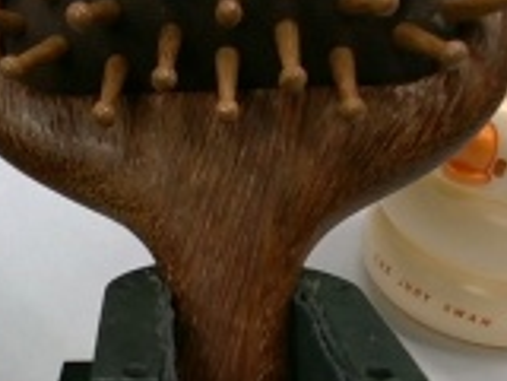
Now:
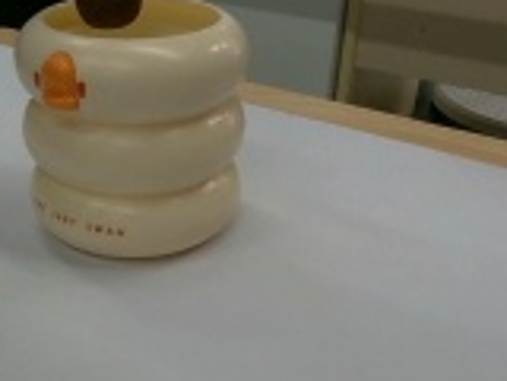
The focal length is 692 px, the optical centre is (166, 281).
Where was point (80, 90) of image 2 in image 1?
[498, 168]
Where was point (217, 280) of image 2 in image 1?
out of view
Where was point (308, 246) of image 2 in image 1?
out of view
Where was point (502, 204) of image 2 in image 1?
out of view
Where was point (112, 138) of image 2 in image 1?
out of view
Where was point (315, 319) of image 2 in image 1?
out of view
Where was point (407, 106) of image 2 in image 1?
out of view
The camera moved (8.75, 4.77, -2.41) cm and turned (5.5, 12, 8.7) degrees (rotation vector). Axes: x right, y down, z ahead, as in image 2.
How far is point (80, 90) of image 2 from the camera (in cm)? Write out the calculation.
Match in image 1: (498, 168)
Lens distortion: small
Corrected for the turn = (498, 168) rotated by (-5.5, -12, -8.7) degrees = (317, 207)
Parallax in x = 317 - 80 = 237 px
Pixels from centre = 317 - 166 = 151 px
Depth = (focal length * move right - pixels from centre * move ahead) / parallax = (692 * 8.75 - 151 * (-2.41)) / 237 = (6055 - (-363.91)) / 237 = 6418.91 / 237 = 27.1 cm
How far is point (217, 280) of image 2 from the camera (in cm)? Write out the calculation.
Match in image 1: out of view, so can't triangulate
Depth ~ 30.7 cm
